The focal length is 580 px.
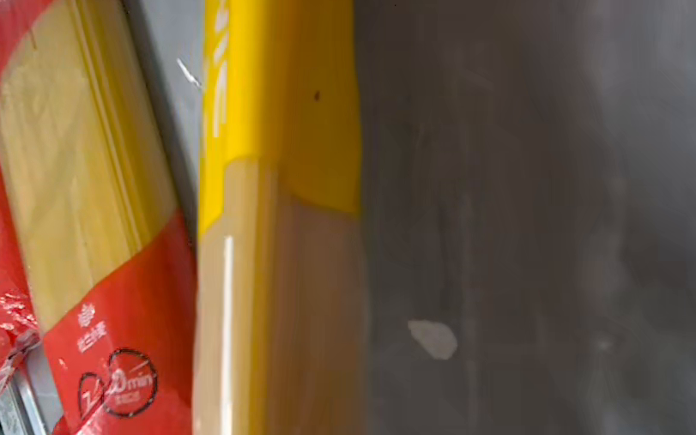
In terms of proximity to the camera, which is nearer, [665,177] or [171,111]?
[665,177]

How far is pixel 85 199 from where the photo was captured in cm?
19.2

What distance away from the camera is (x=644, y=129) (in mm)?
136

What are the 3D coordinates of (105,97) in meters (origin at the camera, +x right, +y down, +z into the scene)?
(-0.089, -0.041, 0.204)

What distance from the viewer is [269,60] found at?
0.09 m

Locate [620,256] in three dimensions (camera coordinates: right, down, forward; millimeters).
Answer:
(55, 9, 135)

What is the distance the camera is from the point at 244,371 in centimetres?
7.5

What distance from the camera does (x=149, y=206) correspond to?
19.4 centimetres

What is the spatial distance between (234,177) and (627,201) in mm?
90

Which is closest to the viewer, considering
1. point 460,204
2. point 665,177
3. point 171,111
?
point 665,177

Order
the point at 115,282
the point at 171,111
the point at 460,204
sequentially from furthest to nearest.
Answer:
1. the point at 171,111
2. the point at 115,282
3. the point at 460,204

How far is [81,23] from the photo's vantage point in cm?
21.2

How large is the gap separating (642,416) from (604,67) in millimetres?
69

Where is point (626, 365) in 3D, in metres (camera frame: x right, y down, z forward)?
(0.056, 0.030, 0.133)

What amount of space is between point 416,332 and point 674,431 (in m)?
0.06

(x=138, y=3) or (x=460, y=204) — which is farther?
(x=138, y=3)

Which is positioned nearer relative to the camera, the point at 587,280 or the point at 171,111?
the point at 587,280

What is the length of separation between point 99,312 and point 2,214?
0.294 ft

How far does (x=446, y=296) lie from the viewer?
0.15m

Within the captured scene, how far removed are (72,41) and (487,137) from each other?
0.15 metres

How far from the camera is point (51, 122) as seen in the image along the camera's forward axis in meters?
0.20

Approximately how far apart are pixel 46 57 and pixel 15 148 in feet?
0.12

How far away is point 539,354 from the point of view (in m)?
0.14
